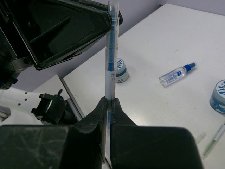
* **the thin greenish pen seen at [212, 142] compared to pixel [200, 78], nearer:** The thin greenish pen seen at [212, 142]
* **more distant of the pot seen at [121, 70] / pixel [96, 46]:** Pixel [96, 46]
* **shallower of the bottle seen at [174, 74] and pixel [113, 40]:** Pixel [113, 40]
* **pixel [183, 56] distance from lens:** 51.5 cm
* **estimated depth of pixel [125, 93]:** 50.2 cm
